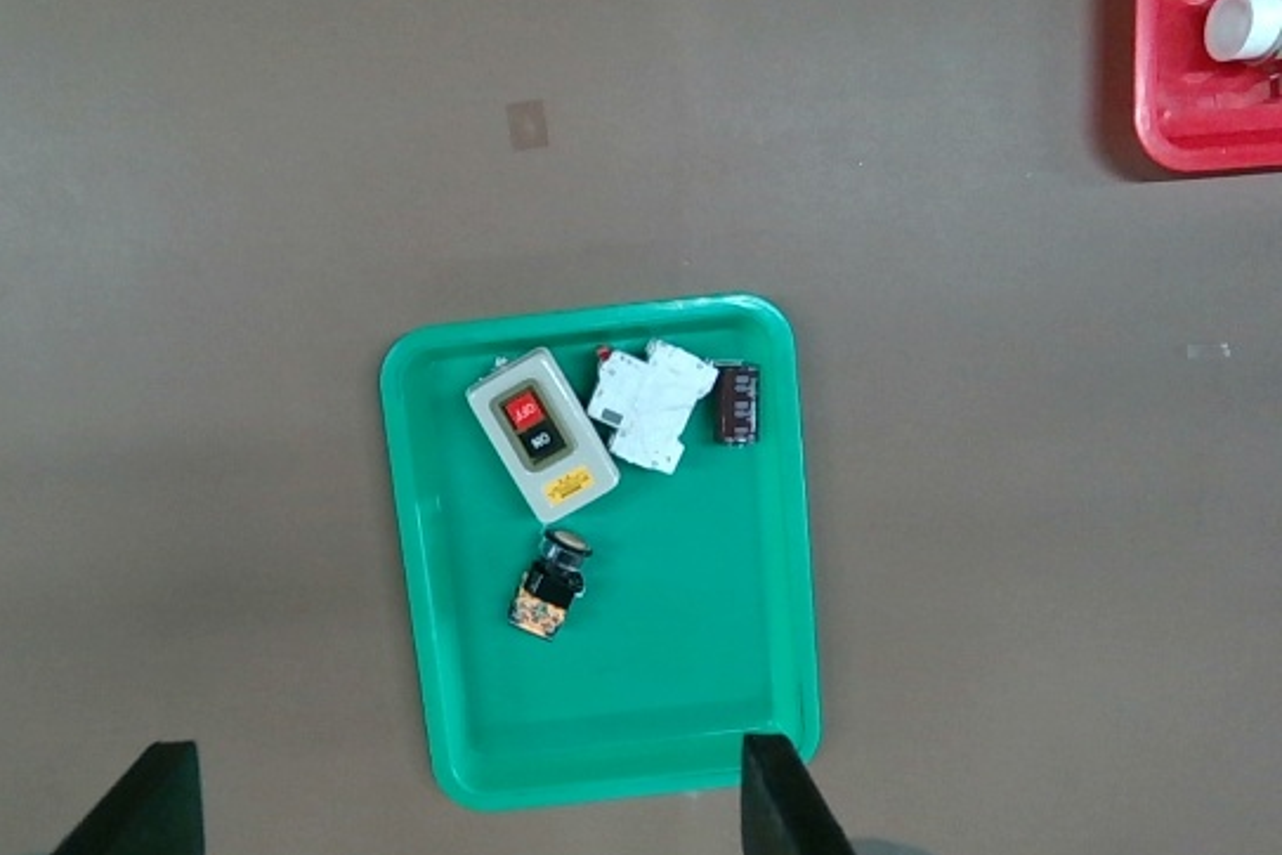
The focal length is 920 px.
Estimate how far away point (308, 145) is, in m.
0.582
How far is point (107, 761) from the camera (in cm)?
64.6
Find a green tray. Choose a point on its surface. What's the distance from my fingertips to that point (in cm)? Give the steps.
Where the fingertips would meet: at (476, 755), depth: about 16.4 cm
Green tray: at (685, 645), depth: about 63.2 cm
Forward = object depth - fingertip depth = 63.2 - 16.4 = 46.8 cm
Right of the fingertips: about 11.5 cm
Down from the fingertips: about 10.1 cm
Straight-line distance = sqrt(forward^2 + right^2 + down^2) = sqrt(46.8^2 + 11.5^2 + 10.1^2) = 49.2 cm
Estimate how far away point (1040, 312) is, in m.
0.599
